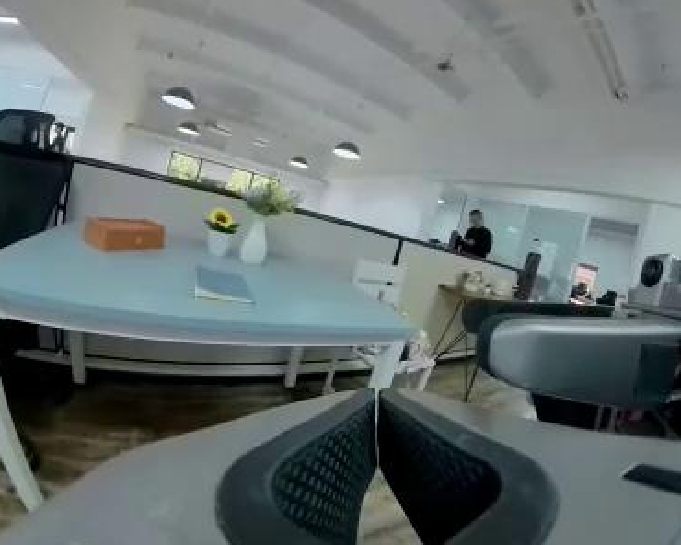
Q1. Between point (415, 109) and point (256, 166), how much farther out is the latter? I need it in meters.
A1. 1.53 m

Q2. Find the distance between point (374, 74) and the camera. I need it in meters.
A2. 3.98 m

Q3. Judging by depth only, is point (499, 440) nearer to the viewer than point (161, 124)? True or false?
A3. true

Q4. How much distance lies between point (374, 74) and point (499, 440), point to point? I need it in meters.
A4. 5.18 m

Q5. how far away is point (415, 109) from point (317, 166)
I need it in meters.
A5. 2.66 m

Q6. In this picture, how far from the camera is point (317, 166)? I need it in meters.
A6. 6.43 m

